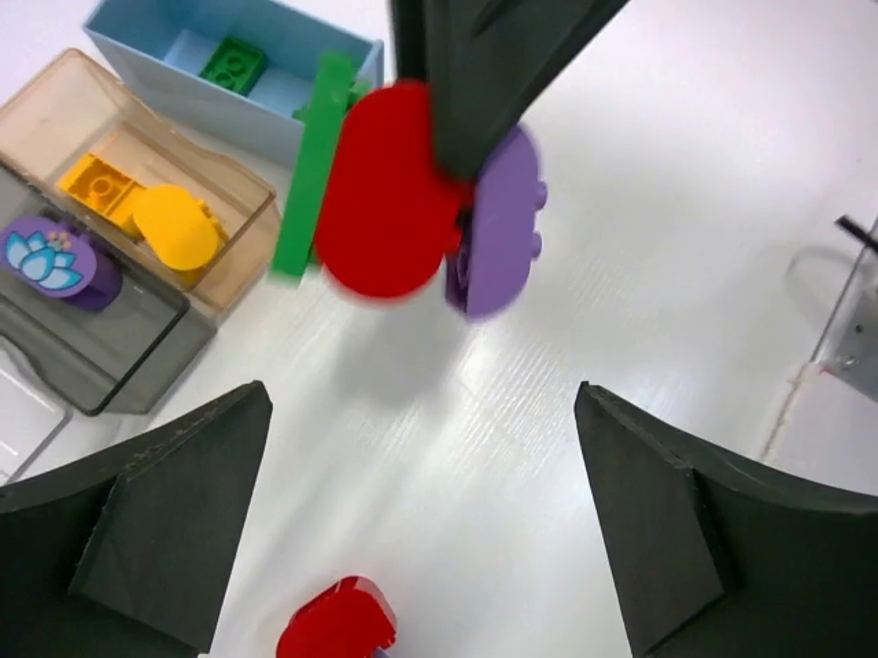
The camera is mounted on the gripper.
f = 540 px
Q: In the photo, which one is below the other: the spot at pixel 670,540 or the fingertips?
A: The spot at pixel 670,540.
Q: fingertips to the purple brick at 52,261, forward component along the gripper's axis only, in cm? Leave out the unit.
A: 16.2
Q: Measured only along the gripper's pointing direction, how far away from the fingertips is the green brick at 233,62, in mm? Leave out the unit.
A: 321
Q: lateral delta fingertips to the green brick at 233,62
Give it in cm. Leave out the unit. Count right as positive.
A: -14.5
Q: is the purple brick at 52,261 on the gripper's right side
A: No.
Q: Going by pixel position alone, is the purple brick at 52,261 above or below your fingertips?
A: Above.
